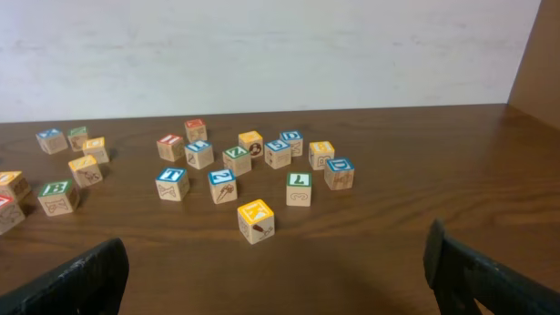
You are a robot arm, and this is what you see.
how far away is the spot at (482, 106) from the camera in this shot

~64.3 centimetres.

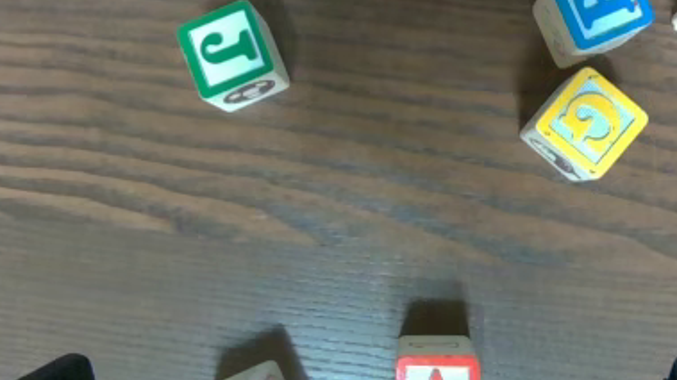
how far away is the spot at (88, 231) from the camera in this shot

~25.4 centimetres.

